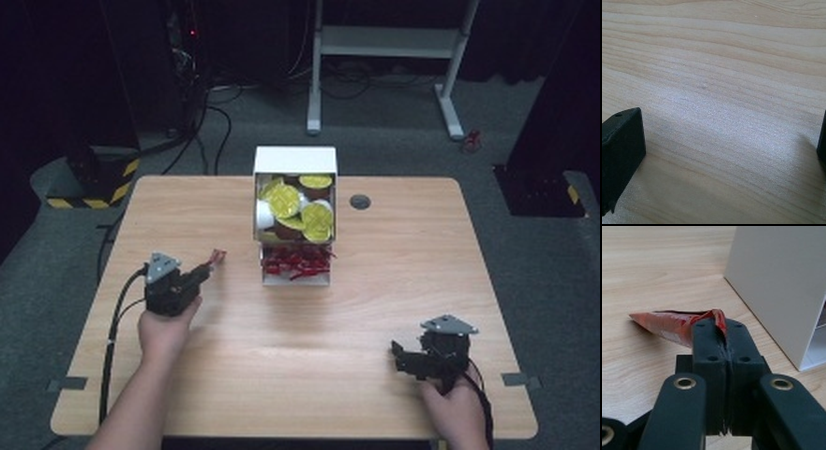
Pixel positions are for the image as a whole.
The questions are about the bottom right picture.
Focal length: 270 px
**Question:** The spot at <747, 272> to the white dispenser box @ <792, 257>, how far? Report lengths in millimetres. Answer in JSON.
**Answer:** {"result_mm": 55}

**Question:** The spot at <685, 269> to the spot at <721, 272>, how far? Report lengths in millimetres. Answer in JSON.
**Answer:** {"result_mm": 38}

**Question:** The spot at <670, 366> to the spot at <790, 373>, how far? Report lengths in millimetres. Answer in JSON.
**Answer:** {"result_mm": 90}

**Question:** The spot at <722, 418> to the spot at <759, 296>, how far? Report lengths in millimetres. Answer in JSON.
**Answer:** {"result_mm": 166}

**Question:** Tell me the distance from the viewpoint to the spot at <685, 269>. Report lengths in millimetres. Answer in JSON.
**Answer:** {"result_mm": 274}

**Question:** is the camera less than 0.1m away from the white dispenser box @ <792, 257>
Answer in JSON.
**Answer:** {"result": false}

